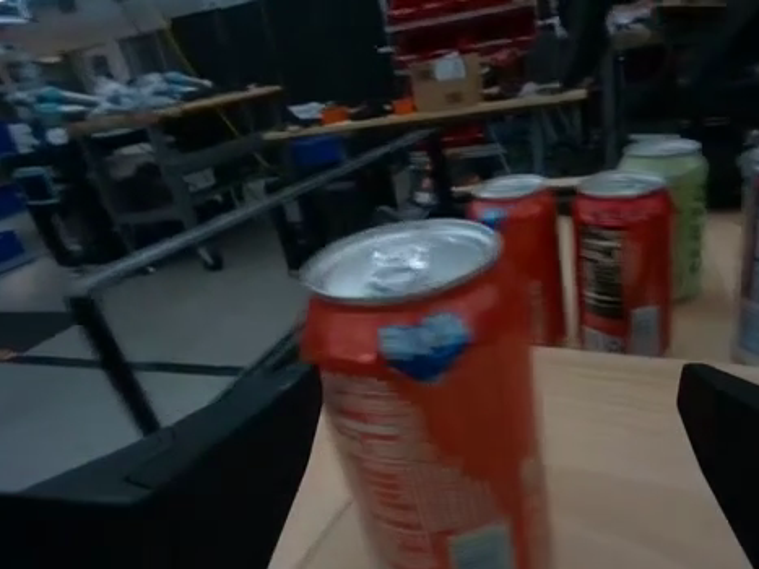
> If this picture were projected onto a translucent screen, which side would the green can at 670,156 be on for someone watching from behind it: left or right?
left
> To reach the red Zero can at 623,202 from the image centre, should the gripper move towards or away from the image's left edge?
away from
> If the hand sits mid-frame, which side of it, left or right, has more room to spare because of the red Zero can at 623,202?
left
